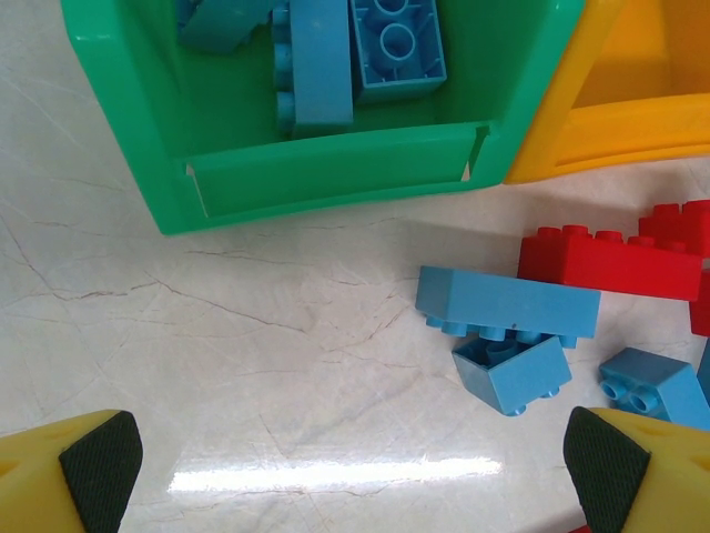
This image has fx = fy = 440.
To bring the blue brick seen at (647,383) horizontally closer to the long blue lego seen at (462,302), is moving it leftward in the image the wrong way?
no
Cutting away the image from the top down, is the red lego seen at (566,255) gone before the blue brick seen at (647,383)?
yes
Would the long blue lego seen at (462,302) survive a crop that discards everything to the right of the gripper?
no
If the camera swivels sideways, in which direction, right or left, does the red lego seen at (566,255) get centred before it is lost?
right
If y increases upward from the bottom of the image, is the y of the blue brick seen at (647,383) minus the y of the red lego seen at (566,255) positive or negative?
negative
